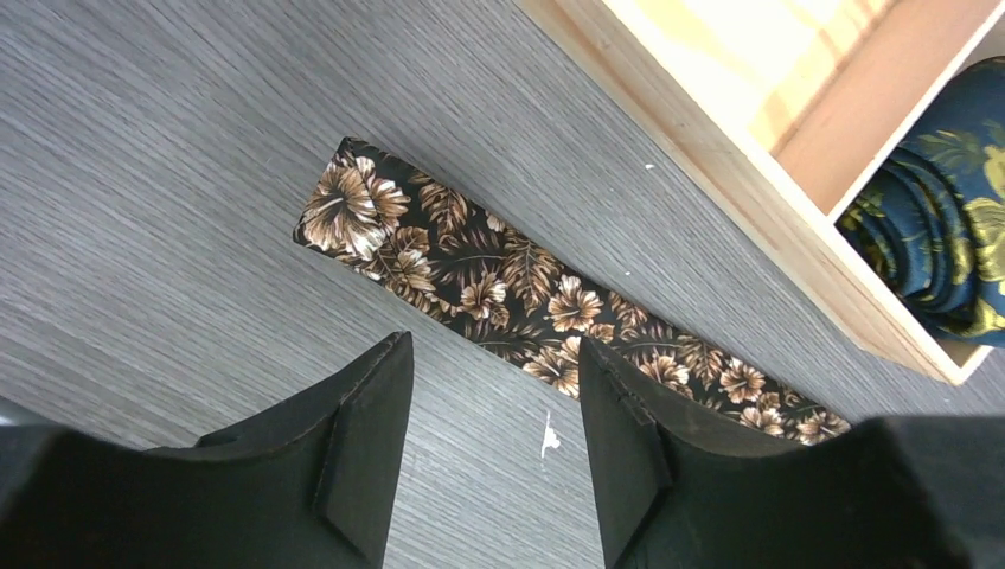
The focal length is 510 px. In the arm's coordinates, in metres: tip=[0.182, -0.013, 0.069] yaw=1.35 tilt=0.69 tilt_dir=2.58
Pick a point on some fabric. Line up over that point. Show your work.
Fabric: pixel (385, 219)
Where the gripper would land: (459, 304)
Gap right in the image ~ -0.026 m
Gap up in the image ~ 0.034 m
Image right, in the arm's axes = (cos(yaw), sin(yaw)) = (cos(1.35), sin(1.35)) = (0.219, 0.976)
Image up, in the arm's axes = (-sin(yaw), cos(yaw)) = (-0.976, 0.219)
Move = gap right * image right + gap up * image up = -0.026 * (0.219, 0.976) + 0.034 * (-0.976, 0.219) = (-0.039, -0.018) m
Target = tip + move = (0.182, -0.013) + (-0.039, -0.018) = (0.143, -0.031) m
Length of the move = sqrt((-0.039)**2 + (-0.018)**2) = 0.043 m
Already lined up (within 0.02 m)? 0.043 >= 0.02, so no
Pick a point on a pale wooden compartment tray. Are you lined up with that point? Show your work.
Pale wooden compartment tray: pixel (776, 89)
Where the gripper would land: (459, 304)
Gap right in the image ~ 0.134 m
Gap up in the image ~ 0.083 m
Image right, in the arm's axes = (cos(yaw), sin(yaw)) = (cos(1.35), sin(1.35)) = (0.219, 0.976)
Image up, in the arm's axes = (-sin(yaw), cos(yaw)) = (-0.976, 0.219)
Move = gap right * image right + gap up * image up = 0.134 * (0.219, 0.976) + 0.083 * (-0.976, 0.219) = (-0.052, 0.149) m
Target = tip + move = (0.182, -0.013) + (-0.052, 0.149) = (0.130, 0.136) m
Length of the move = sqrt((-0.052)**2 + 0.149**2) = 0.158 m
Lined up (within 0.02 m)? 0.158 >= 0.02, so no
